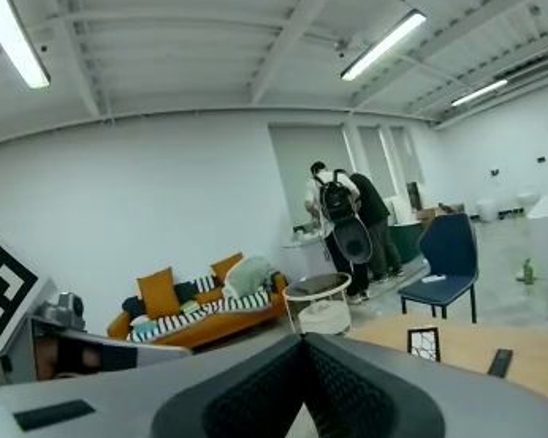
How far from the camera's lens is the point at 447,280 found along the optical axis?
1.227 m

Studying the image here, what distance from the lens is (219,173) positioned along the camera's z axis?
9.545 ft

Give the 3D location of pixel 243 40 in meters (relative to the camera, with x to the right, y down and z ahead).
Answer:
(-0.359, -1.808, 2.089)

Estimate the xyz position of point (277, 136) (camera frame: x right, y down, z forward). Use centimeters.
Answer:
(4.3, -120.4, 337.8)

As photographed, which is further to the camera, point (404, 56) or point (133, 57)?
point (404, 56)

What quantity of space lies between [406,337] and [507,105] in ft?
18.576

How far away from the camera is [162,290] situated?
233.3 centimetres

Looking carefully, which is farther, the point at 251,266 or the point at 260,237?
the point at 260,237

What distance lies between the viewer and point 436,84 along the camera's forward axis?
340.9 centimetres

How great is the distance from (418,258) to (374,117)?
2.857 m

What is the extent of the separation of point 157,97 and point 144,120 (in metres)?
0.325

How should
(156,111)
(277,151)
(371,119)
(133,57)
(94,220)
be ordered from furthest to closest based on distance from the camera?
(371,119) → (277,151) → (156,111) → (94,220) → (133,57)

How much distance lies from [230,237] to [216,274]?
46.3cm

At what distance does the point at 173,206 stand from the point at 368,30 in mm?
2974

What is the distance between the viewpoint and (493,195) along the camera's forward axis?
12.988ft

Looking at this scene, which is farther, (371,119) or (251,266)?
(371,119)

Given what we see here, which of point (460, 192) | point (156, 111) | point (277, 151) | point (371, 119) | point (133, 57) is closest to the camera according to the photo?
point (133, 57)

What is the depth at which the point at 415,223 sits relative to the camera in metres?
3.325

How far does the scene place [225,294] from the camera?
237.9 centimetres

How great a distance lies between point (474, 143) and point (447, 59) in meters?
2.493

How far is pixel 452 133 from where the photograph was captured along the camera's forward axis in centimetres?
450.4

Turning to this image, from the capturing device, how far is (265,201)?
308.4 centimetres

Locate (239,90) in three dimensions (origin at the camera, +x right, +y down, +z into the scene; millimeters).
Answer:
(-492, -1730, 3007)
